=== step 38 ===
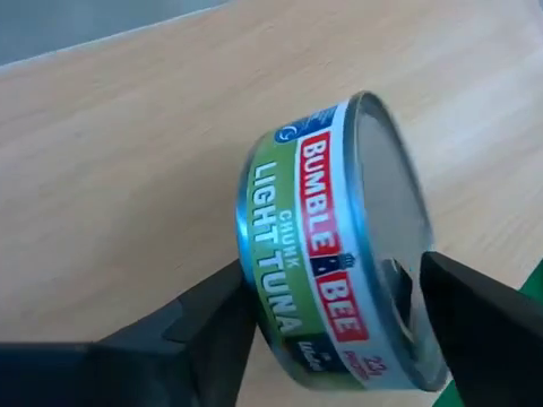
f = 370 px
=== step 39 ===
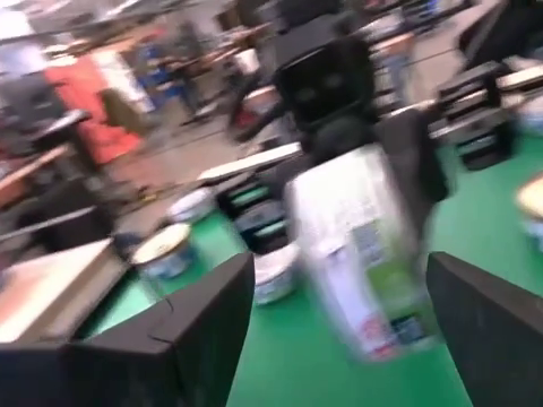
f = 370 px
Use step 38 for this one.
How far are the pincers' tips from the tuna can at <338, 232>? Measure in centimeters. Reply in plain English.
The fingertips are 3 cm from the tuna can at <338, 232>.
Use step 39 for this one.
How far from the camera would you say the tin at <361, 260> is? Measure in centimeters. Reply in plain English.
Close to 12 cm.
